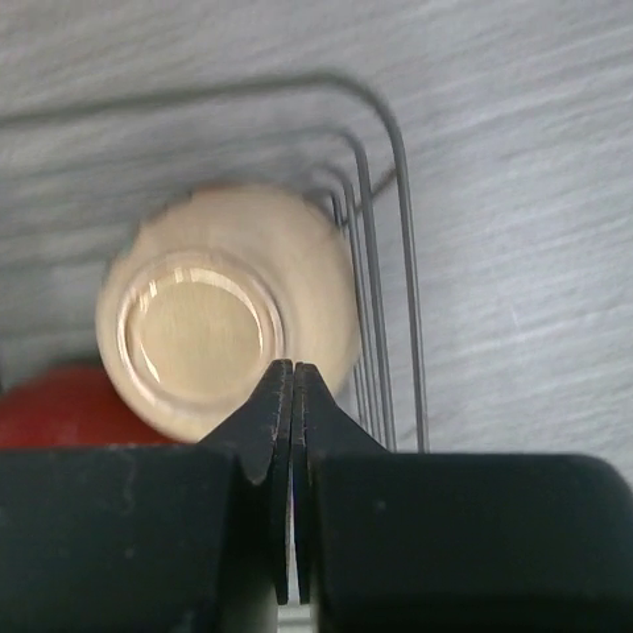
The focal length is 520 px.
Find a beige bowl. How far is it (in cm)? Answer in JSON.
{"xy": [230, 284], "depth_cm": 16.1}
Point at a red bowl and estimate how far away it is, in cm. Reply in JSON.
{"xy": [69, 408], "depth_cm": 20.4}
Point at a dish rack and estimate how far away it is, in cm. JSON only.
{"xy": [25, 201], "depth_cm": 25.9}
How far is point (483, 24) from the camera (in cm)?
23.2
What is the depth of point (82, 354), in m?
0.267
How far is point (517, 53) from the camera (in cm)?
23.2
